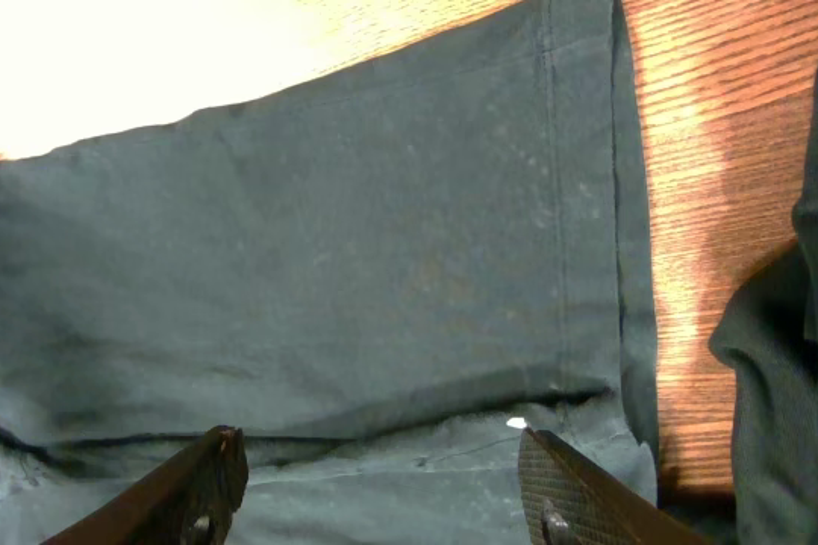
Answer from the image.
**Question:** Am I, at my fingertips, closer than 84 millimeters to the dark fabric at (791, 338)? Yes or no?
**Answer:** No

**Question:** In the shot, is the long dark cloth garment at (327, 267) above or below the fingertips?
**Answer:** In the shot, the long dark cloth garment at (327, 267) is above the fingertips.

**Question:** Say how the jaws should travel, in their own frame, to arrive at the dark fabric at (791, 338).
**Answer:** It's 143 millimeters right, 21 millimeters down and 74 millimeters forward in the gripper's frame.

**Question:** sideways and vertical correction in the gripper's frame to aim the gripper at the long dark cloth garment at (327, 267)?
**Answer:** It's 27 millimeters left and 26 millimeters down.

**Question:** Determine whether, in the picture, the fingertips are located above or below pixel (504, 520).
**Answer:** The fingertips appear above pixel (504, 520) in the picture.

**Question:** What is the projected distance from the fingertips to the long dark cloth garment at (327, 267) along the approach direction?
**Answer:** Estimated 146 millimeters.

